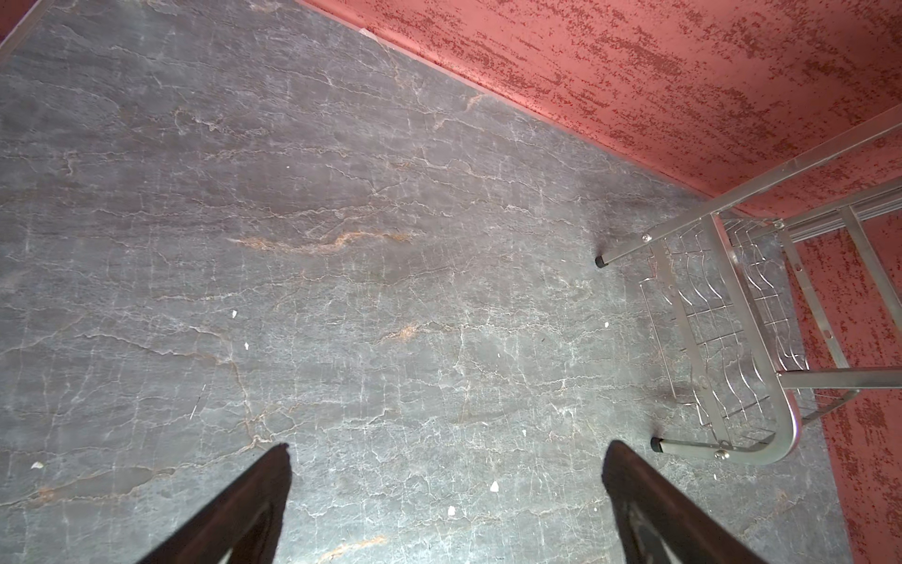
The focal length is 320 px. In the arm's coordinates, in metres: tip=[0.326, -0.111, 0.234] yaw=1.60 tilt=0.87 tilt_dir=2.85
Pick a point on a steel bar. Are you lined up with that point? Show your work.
Steel bar: at (803, 161)
Going straight down, the gripper lands at: (363, 420)
Error right in the image ≈ 0.304 m
Error up in the image ≈ 0.182 m
Image right, in the arm's axes = (cos(yaw), sin(yaw)) = (cos(1.60), sin(1.60)) = (-0.029, 1.000)
Image up, in the arm's axes = (-sin(yaw), cos(yaw)) = (-1.000, -0.029)
Move = error right · image right + error up · image up = 0.304 · (-0.029, 1.000) + 0.182 · (-1.000, -0.029) = (-0.191, 0.299) m
Target = tip + move = (0.326, -0.111) + (-0.191, 0.299) = (0.135, 0.188) m
Distance to move = √((-0.191)² + 0.299²) = 0.355 m
Lined up (within 0.02 m)? 0.355 ≥ 0.02, so no
